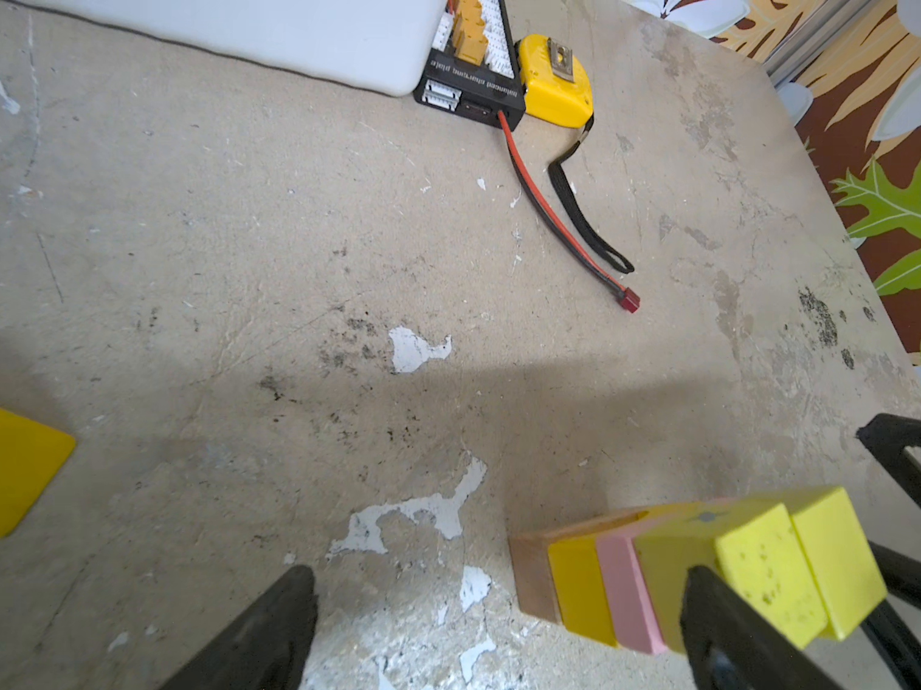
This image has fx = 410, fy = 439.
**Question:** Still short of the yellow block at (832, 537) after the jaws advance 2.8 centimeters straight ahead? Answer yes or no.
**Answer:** no

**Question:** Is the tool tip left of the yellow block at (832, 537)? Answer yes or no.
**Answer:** yes

